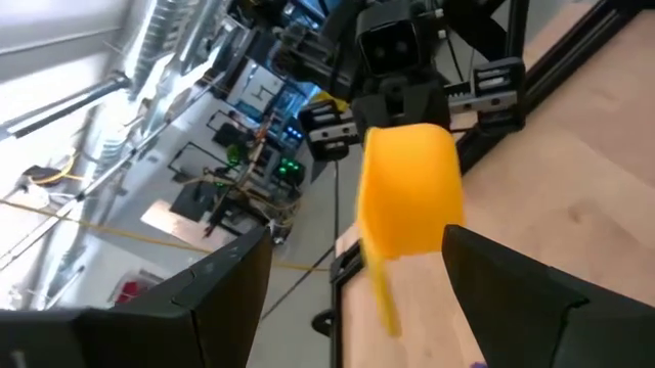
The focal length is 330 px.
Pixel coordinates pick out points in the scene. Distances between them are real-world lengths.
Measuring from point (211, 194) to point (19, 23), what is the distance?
2.415 m

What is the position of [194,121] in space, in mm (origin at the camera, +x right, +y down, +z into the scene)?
(-2086, -1023, 5100)

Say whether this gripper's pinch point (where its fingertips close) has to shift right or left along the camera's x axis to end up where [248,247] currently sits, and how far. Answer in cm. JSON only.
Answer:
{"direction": "left", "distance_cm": 3.1}

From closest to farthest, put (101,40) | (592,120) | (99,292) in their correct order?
(592,120) < (101,40) < (99,292)

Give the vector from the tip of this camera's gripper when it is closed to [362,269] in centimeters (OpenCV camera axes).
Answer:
(6.3, 16.5, 63.5)

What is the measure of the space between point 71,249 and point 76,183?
40.20 inches

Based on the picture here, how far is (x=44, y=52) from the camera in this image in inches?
121.54

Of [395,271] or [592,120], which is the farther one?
[395,271]

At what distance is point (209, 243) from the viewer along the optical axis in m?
4.651

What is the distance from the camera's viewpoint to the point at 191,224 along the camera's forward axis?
4.271 m

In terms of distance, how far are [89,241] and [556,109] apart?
5738mm

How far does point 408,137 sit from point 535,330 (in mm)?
106

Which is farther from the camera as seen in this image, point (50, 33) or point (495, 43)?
point (50, 33)

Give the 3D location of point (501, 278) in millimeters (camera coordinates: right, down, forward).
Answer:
(40, 21, 77)

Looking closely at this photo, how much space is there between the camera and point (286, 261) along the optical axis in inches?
153.26

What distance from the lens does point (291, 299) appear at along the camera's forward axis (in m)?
3.154

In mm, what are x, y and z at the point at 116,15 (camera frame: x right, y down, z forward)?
(-2419, -1941, 3705)

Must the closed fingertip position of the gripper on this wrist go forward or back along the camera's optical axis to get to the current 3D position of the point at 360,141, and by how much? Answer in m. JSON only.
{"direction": "forward", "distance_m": 0.170}

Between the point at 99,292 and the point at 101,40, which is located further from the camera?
the point at 99,292

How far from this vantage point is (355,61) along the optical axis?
1.075ft

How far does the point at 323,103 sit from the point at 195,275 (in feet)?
0.761

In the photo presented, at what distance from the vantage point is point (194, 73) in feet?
16.889

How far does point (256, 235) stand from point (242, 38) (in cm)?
583.9

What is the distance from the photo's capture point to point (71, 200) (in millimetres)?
4242

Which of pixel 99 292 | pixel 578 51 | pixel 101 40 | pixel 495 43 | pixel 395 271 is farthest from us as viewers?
pixel 99 292

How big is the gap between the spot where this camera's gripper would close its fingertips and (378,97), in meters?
0.175

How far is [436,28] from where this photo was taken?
26.5 cm
